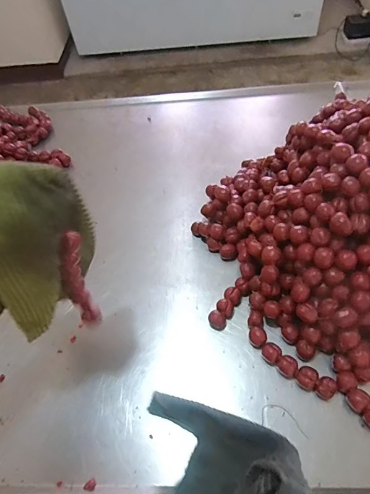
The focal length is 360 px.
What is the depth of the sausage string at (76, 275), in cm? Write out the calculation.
Endpoints: (65, 233), (89, 325)
Actual span ≈ 14.9 cm
Span in pixels = √((89 − 65)² + (325 − 233)²) = 95 px
Distance = focal length × actual span / span in pixels = 360 × 14.9 / 95 = 56.5 cm
